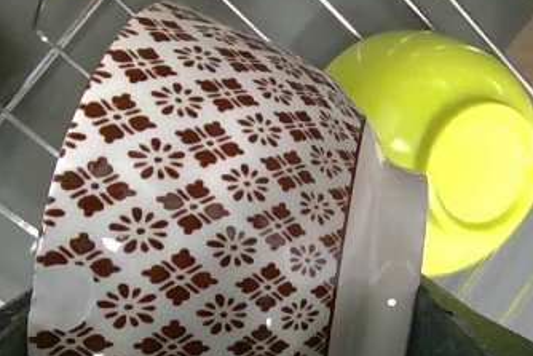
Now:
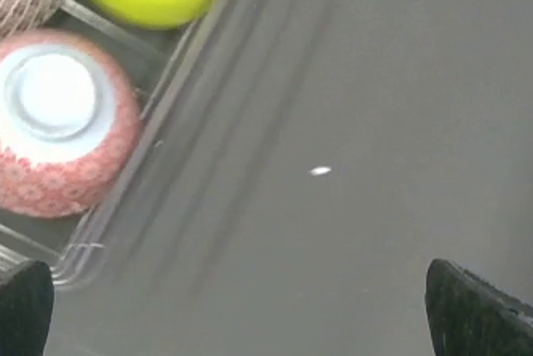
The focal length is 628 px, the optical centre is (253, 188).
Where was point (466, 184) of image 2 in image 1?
out of view
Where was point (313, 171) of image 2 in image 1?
out of view
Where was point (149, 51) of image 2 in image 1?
hidden
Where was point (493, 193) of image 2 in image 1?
out of view
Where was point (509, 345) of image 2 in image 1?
on the gripper
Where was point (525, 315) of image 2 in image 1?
on the gripper
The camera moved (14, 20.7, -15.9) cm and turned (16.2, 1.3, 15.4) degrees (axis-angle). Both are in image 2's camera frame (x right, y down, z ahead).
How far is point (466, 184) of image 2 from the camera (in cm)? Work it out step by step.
In image 1: out of view, so can't triangulate
Depth by eye ≈ 53.6 cm
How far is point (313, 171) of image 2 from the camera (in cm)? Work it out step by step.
In image 1: out of view, so can't triangulate
Depth by eye ≈ 48.8 cm
